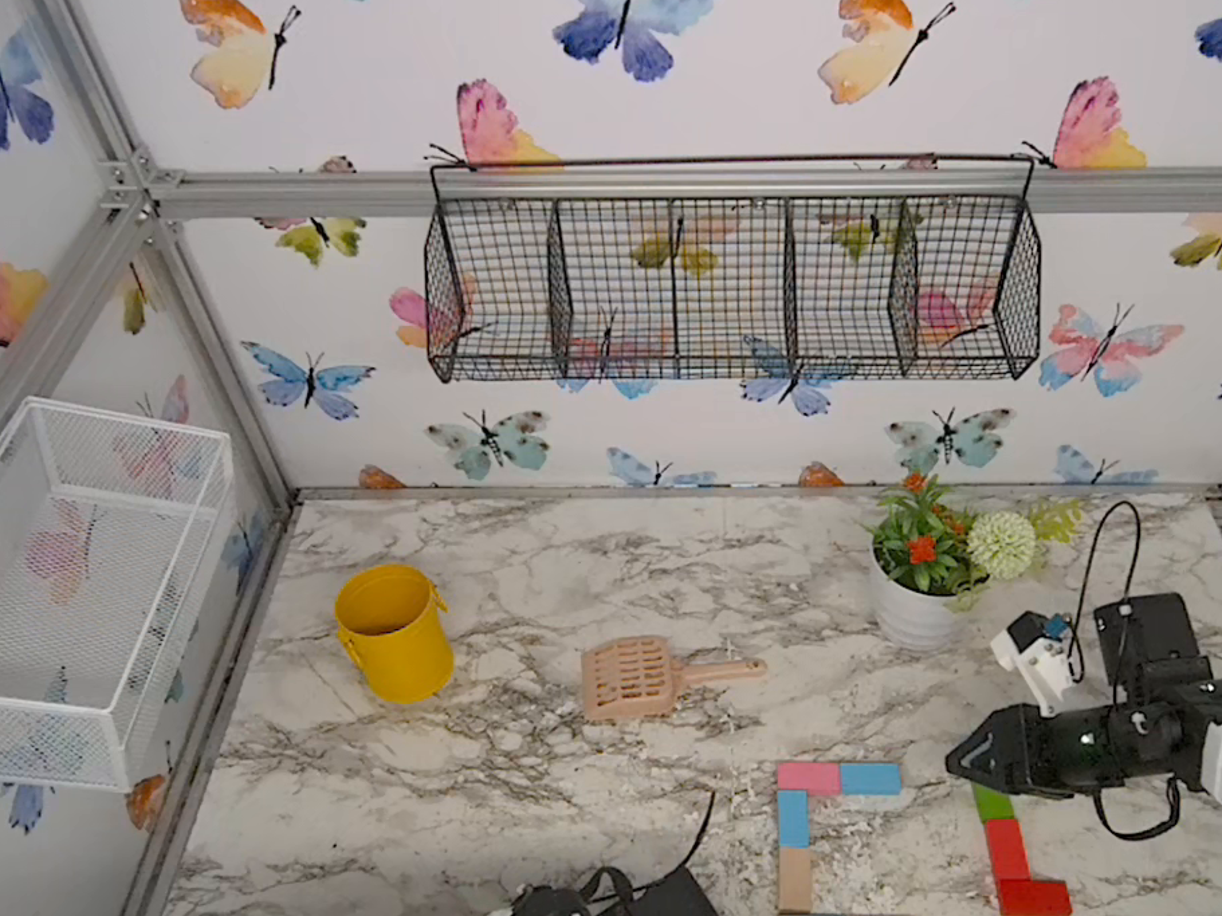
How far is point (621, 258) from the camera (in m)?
0.98
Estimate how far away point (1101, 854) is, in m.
0.94
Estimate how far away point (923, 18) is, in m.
0.86
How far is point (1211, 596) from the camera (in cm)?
114.0
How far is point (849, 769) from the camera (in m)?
0.99
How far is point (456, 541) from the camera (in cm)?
119.4
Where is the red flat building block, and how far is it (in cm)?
(1008, 852), 93.7 cm
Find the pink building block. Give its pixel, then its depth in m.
(793, 777), 0.982 m
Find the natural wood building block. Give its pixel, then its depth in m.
(796, 868), 0.925 m
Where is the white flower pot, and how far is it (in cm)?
(908, 617), 104.2 cm
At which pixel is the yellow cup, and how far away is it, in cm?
(392, 620), 98.5 cm
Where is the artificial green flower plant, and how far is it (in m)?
(922, 541), 0.974 m
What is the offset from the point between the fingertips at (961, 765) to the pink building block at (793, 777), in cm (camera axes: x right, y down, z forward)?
-13.6, 3.1, 10.8
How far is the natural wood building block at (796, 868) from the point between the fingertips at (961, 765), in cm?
18.0
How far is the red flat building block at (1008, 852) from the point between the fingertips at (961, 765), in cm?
12.7
